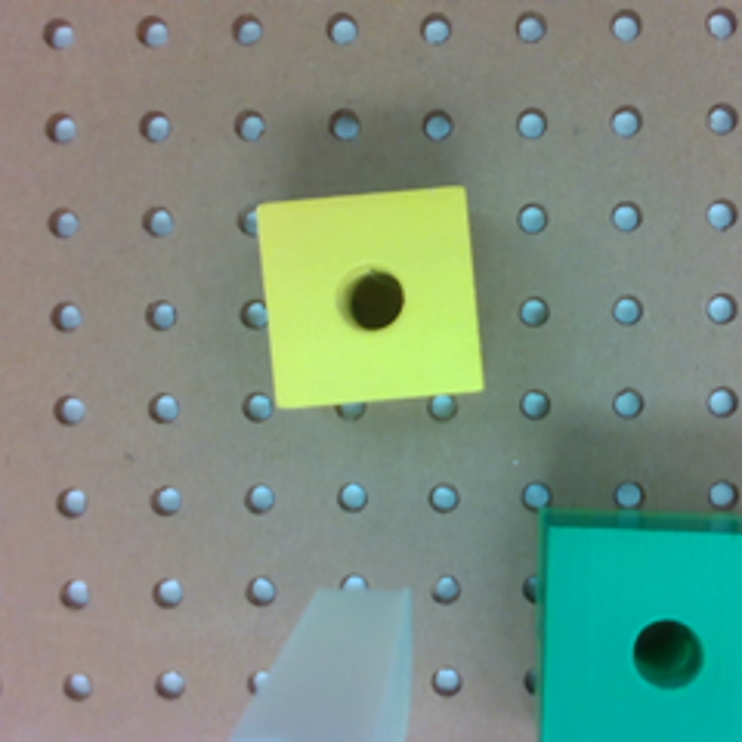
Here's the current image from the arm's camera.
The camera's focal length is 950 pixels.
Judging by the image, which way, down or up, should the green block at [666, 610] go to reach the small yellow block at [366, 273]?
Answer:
Up.
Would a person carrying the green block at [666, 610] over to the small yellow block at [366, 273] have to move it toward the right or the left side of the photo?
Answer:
Left.
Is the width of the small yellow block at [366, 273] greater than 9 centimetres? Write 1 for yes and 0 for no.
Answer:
0
